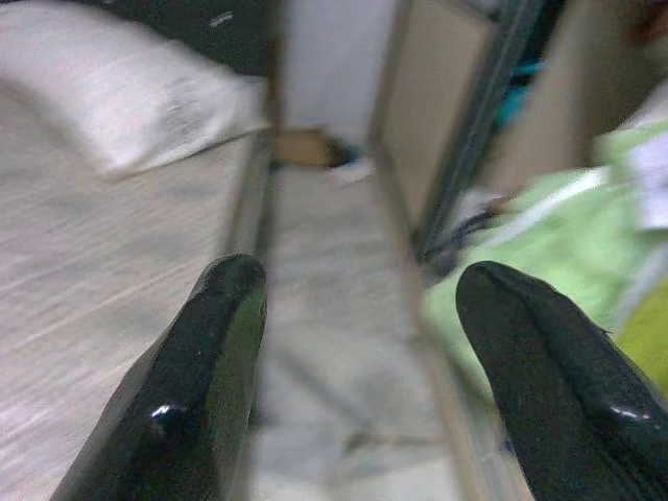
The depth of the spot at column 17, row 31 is 0.847 meters.
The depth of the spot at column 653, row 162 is 0.561 meters.
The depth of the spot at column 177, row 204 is 0.712 meters.
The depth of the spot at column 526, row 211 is 0.786 meters.
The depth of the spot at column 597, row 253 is 0.611 meters.
